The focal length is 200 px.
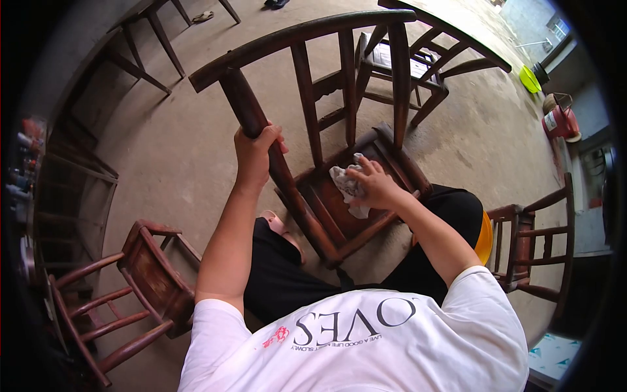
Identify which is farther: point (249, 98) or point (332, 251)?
point (332, 251)

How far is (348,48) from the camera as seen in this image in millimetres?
263

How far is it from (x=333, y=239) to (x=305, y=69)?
1.254ft

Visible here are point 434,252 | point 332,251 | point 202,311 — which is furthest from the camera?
point 332,251

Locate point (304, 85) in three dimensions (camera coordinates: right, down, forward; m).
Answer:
(-0.012, -0.185, 0.295)

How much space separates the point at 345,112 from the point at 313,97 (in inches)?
4.20

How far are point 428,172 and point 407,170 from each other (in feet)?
1.427

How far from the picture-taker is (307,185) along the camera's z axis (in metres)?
0.519

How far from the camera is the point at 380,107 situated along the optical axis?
0.864 m

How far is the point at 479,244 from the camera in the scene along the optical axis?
332 millimetres

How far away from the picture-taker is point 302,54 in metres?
0.243

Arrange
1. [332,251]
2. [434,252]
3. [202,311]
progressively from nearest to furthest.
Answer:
1. [202,311]
2. [434,252]
3. [332,251]

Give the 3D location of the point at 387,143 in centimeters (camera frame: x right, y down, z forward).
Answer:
(21.0, -15.0, 51.5)

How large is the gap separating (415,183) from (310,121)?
33.8 centimetres

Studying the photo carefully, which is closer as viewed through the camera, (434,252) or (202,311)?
(202,311)

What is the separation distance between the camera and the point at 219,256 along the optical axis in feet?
0.890

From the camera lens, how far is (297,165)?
854mm

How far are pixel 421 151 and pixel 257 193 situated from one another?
84.4cm

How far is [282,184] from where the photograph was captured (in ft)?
1.219

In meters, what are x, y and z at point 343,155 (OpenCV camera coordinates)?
(0.083, -0.112, 0.521)

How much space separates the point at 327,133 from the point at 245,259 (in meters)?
0.687

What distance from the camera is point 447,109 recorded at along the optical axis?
0.923m
